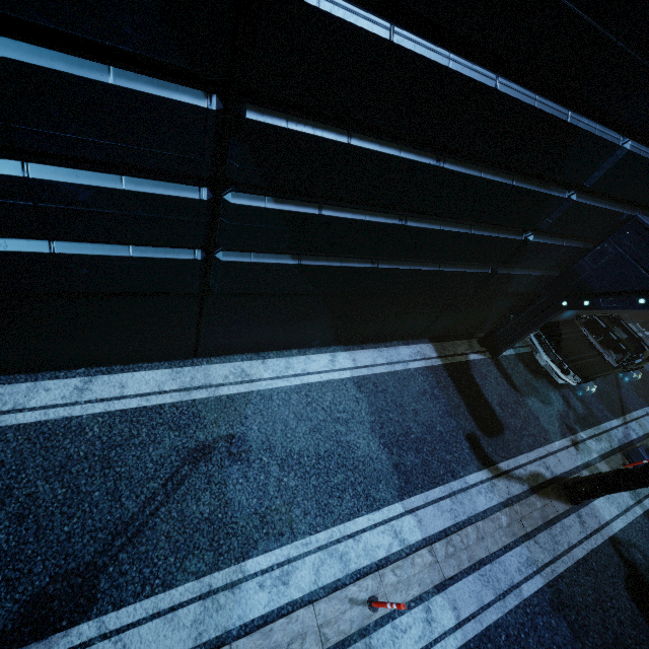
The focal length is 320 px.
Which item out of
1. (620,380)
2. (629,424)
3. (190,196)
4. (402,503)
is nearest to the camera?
(190,196)

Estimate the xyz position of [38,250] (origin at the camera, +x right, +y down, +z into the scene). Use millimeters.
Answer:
(-3147, -808, 3564)

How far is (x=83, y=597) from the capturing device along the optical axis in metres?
4.22

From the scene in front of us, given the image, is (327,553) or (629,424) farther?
(629,424)

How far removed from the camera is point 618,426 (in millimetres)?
10547

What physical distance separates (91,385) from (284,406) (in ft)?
11.5

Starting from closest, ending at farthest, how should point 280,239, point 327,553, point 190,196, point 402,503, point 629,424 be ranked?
1. point 190,196
2. point 280,239
3. point 327,553
4. point 402,503
5. point 629,424

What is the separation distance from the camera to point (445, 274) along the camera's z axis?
260 inches

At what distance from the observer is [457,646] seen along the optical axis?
538cm

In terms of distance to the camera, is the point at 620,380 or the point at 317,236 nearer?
the point at 317,236

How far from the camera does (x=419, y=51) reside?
3.12m

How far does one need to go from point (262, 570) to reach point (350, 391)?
3.76m

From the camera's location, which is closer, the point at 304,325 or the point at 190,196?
the point at 190,196

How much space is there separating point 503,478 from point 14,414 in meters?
9.76

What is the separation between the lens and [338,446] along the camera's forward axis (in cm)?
671

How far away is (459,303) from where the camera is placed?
332 inches

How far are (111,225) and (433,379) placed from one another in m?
7.90

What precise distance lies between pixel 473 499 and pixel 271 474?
4512 millimetres

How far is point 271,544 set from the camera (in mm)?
5297

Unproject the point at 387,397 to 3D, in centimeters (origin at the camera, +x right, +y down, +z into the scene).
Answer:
(155, 177, 793)

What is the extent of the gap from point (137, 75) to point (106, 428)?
5142 mm

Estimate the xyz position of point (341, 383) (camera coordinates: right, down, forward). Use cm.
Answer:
(40, 140, 766)

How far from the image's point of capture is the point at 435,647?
17.3 ft
